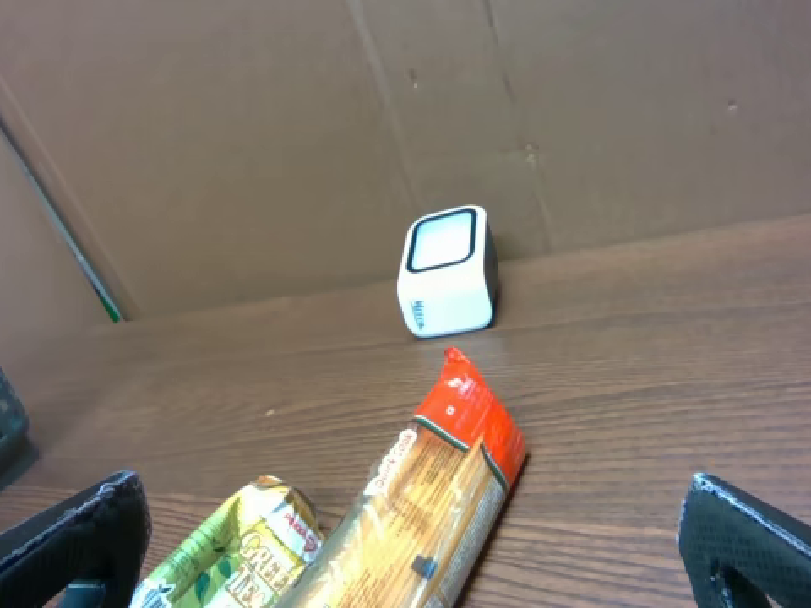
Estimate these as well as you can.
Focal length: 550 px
Suppose the green packet at (242,556) is moved to where the pasta packet at (396,559) now sits. Which way does it go in the image, left or right?
=> right
To check whether a tray fits between them, you run a ruler from the pasta packet at (396,559) toward the green packet at (242,556). Which way in the picture does it point, right or left?
=> left
